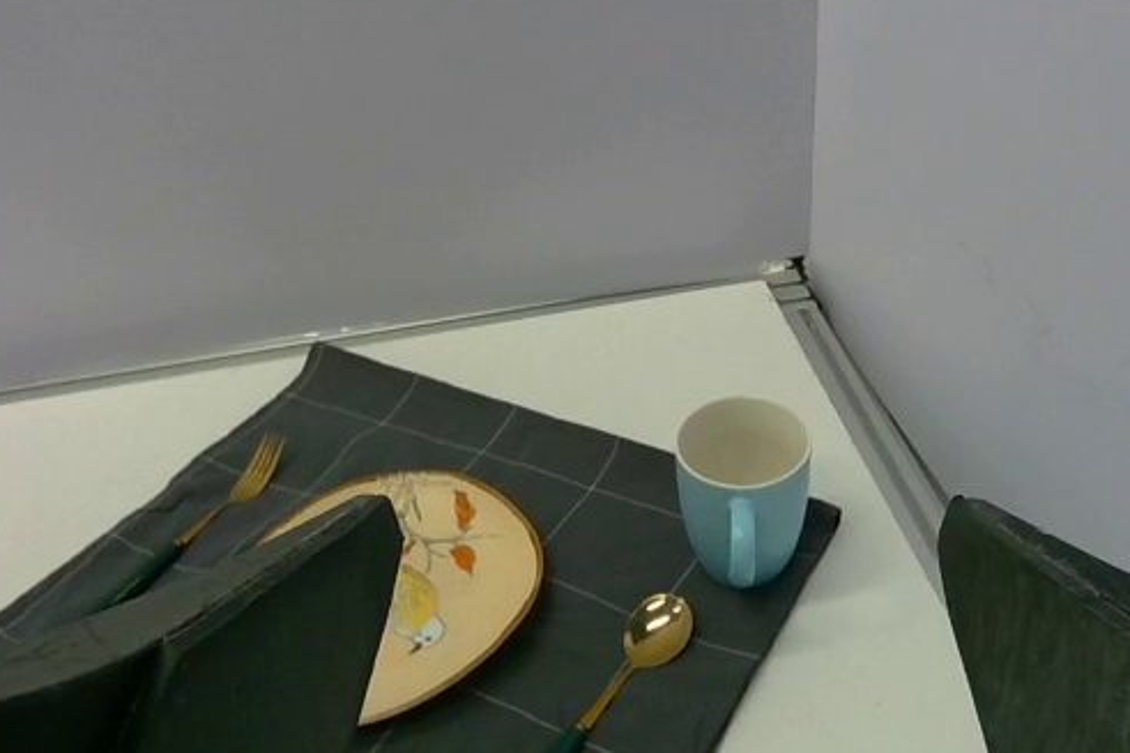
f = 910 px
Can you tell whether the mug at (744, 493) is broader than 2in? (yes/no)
yes

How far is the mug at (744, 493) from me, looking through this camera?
~20.1in

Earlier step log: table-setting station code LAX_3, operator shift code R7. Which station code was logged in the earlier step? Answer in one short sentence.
The logged station code was LAX_3.

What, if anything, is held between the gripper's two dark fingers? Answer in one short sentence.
The gripper isn't holding anything.

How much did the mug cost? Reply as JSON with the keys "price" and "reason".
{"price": null, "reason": "The photo can't tell what the mug cost."}

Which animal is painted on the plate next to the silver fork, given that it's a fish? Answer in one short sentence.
The painted animal is a bird, not a fish, and the fork is gold-coloured with a dark green handle.

